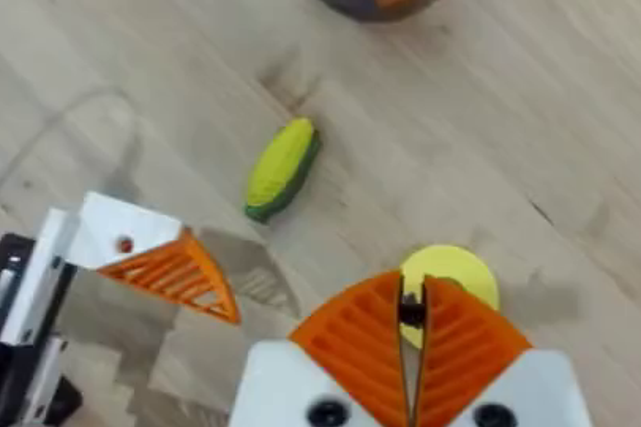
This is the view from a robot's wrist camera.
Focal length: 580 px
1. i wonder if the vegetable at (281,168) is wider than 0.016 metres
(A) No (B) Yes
(B)
